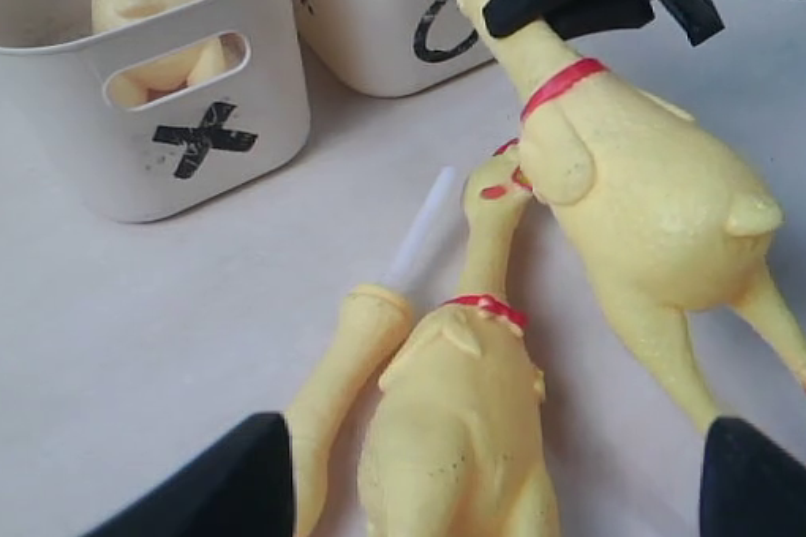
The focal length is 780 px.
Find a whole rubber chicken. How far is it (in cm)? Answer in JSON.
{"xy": [669, 218], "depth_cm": 28.9}
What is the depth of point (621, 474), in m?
0.398
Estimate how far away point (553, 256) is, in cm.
48.6
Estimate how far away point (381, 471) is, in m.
0.320
